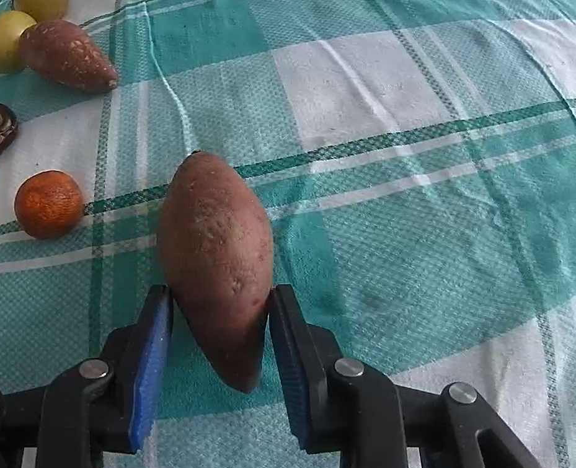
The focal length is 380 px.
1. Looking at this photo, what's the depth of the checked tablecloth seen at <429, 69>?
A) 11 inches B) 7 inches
B) 7 inches
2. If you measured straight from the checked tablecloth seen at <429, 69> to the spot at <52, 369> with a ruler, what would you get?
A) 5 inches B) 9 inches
B) 9 inches
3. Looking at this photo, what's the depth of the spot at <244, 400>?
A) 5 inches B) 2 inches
A) 5 inches
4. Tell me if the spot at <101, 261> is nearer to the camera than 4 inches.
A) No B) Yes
A) No
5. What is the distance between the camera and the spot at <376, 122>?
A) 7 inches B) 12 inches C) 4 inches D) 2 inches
A) 7 inches
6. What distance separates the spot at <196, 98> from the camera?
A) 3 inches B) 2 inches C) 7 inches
C) 7 inches
